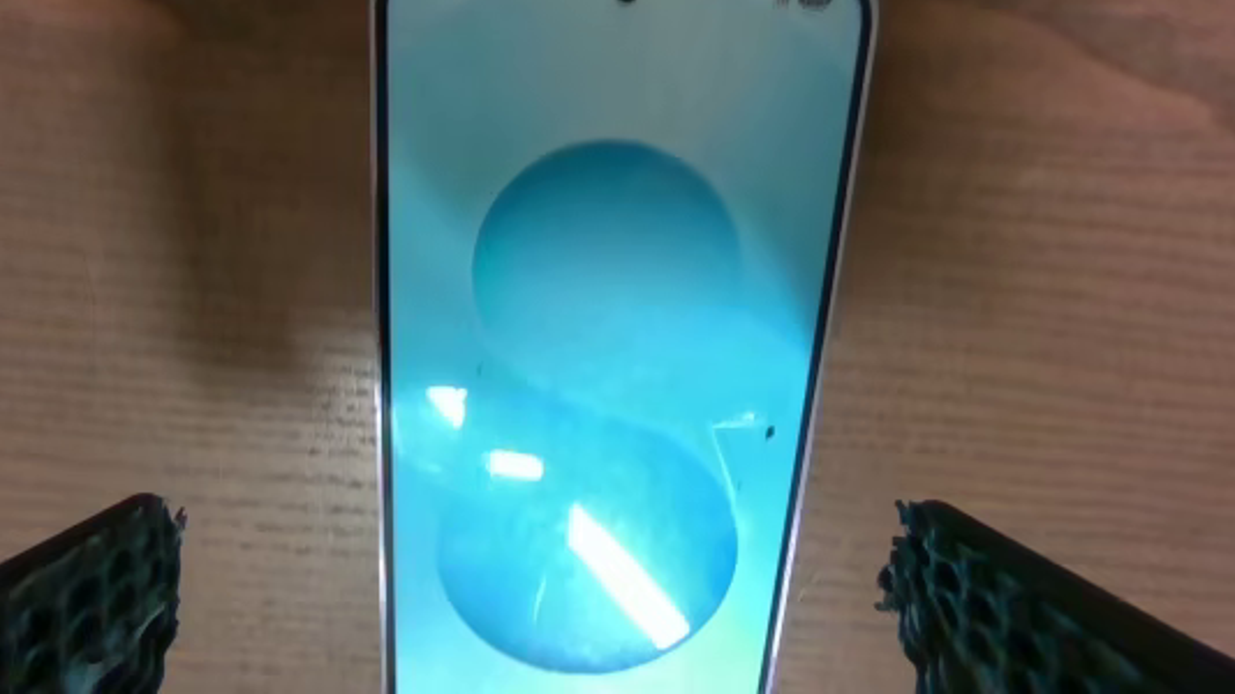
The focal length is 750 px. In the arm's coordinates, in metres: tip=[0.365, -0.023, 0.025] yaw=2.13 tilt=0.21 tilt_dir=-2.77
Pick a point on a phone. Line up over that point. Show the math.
Phone: at (623, 79)
Going straight down, the gripper lands at: (521, 450)
Offset right in the picture ≈ 0.014 m
Offset up in the picture ≈ 0.058 m
Picture right, in the arm's axes = (cos(yaw), sin(yaw)) = (cos(2.13), sin(2.13)) = (-0.531, 0.848)
Picture up, in the arm's axes = (-sin(yaw), cos(yaw)) = (-0.848, -0.531)
Move = offset right × picture right + offset up × picture up = 0.014 × (-0.531, 0.848) + 0.058 × (-0.848, -0.531) = (-0.057, -0.019) m
New position = tip + move = (0.365, -0.023) + (-0.057, -0.019) = (0.308, -0.042) m
Distance to move = √((-0.057)² + (-0.019)²) = 0.060 m
Already lined up (within 0.02 m)? 0.060 ≥ 0.02, so no
